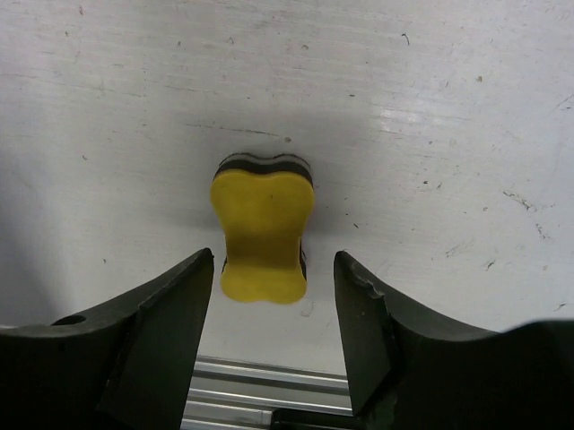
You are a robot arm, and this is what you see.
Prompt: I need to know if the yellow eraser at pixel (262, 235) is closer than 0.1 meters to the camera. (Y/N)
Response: N

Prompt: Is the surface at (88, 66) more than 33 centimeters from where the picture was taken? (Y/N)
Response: N

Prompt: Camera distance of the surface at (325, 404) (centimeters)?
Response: 25 centimeters

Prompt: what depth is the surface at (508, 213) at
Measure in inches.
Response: 6 inches

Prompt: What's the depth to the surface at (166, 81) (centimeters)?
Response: 13 centimeters

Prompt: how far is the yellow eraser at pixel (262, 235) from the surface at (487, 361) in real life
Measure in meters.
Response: 0.11 meters

